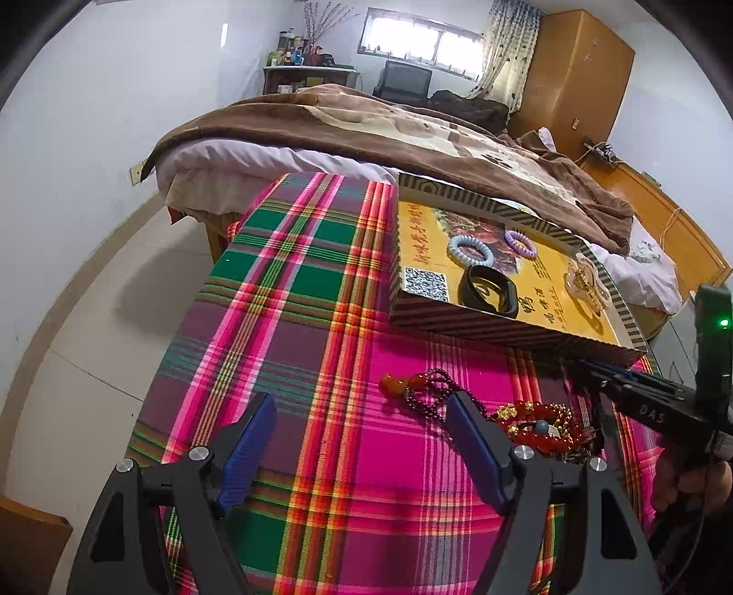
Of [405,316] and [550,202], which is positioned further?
[550,202]

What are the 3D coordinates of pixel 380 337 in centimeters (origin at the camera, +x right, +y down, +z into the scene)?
(1.2, 1.2, 19.7)

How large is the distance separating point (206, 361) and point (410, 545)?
6.40 inches

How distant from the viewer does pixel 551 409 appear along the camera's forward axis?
17.2cm

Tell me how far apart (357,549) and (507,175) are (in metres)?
1.01

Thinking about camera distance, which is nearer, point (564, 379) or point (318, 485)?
point (318, 485)

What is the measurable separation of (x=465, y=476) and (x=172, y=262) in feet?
3.68

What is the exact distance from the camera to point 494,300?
24.2 centimetres

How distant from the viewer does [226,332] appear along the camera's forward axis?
17.5 cm

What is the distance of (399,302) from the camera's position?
0.18m

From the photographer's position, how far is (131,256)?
86.6 cm

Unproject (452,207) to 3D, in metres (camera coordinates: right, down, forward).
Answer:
(0.122, -0.154, 0.349)

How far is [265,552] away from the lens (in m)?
0.10

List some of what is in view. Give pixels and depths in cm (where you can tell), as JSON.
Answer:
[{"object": "bead string", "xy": [430, 394]}, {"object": "plaid cloth", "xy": [284, 284], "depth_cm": 21.3}, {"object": "brown blanket", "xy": [389, 133], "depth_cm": 74.2}, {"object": "wooden wardrobe", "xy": [577, 69]}]

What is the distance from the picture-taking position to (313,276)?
8.82 inches

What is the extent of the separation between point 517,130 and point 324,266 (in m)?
2.61

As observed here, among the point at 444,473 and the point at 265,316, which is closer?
the point at 444,473

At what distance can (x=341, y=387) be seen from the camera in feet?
0.55
